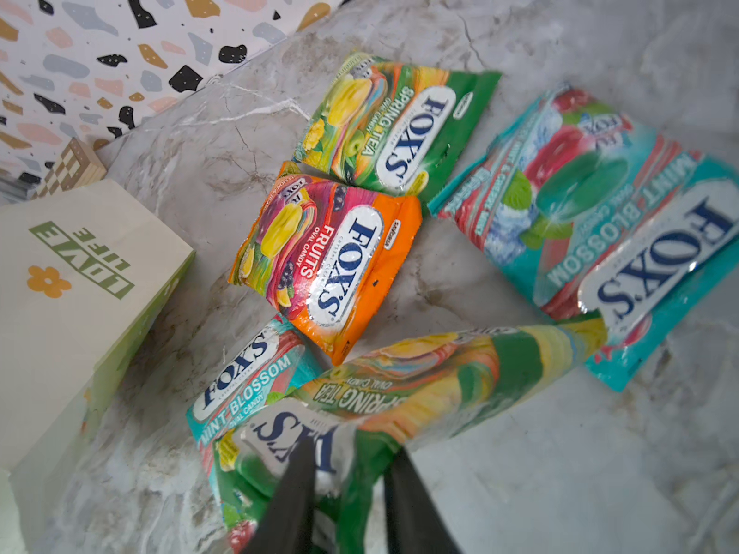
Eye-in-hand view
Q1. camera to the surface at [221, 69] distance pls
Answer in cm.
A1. ~47.8 cm

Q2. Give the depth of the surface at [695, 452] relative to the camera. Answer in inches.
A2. ~6.8 in

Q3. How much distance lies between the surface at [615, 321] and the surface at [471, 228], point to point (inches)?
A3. ~3.8 in

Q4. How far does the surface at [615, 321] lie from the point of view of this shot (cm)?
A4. ~18.6 cm

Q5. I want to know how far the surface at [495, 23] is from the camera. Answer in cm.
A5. ~29.4 cm

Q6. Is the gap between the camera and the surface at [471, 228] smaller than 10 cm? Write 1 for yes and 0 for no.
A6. 0

